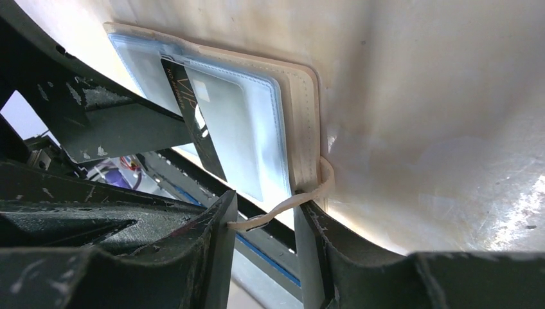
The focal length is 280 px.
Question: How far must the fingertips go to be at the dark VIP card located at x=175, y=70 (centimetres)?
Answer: About 8.1cm

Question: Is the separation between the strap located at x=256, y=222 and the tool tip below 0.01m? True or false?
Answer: False

